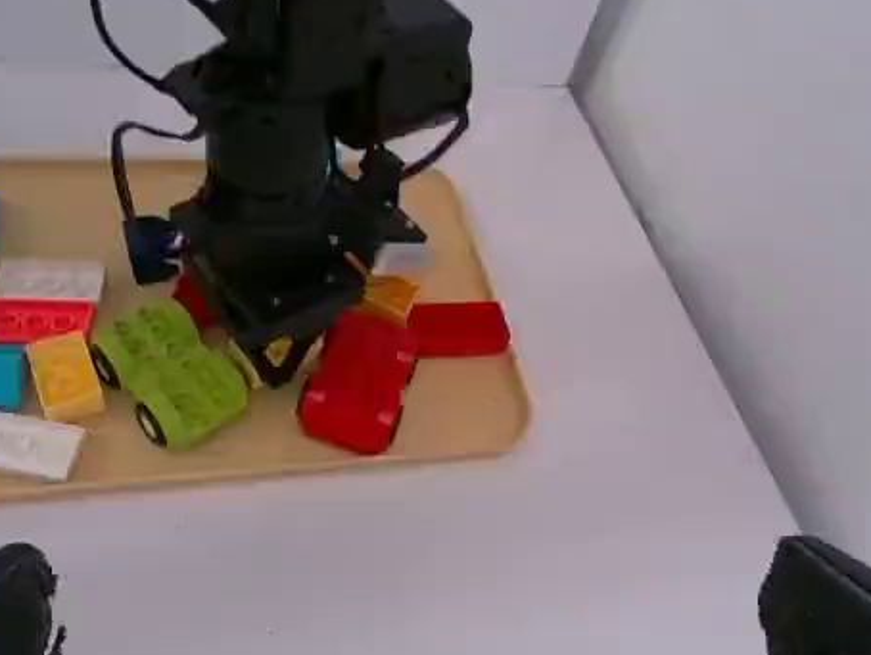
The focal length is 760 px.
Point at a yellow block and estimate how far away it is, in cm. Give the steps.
Location: (66, 379)
Edges: (37, 386), (92, 370)
Size in the image = √((92 − 37)² + (386 − 370)²) = 57 px
Physical size ≈ 3.1 cm
Distance = focal length × physical size ÷ size in the image = 760 × 3.1 ÷ 57 = 41.3 cm
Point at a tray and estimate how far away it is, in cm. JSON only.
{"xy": [467, 404], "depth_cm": 50.0}
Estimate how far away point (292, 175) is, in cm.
34.2
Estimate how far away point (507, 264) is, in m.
0.597
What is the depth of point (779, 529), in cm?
49.2
